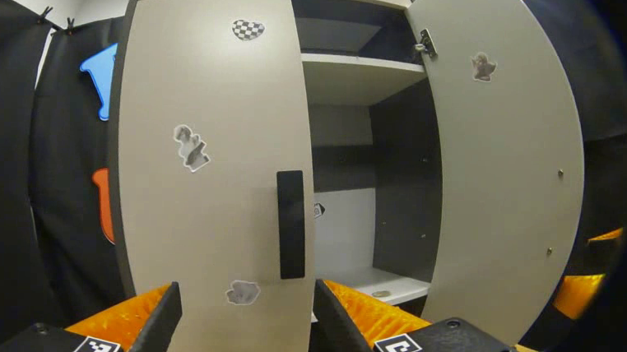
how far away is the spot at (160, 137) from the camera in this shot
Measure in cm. 27.6 centimetres
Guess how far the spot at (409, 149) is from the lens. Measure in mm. 501 millimetres
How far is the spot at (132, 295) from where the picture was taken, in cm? 26.5 centimetres
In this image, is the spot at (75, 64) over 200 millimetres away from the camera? yes
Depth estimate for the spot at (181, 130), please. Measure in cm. 28.3 centimetres
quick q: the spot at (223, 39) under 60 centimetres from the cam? yes
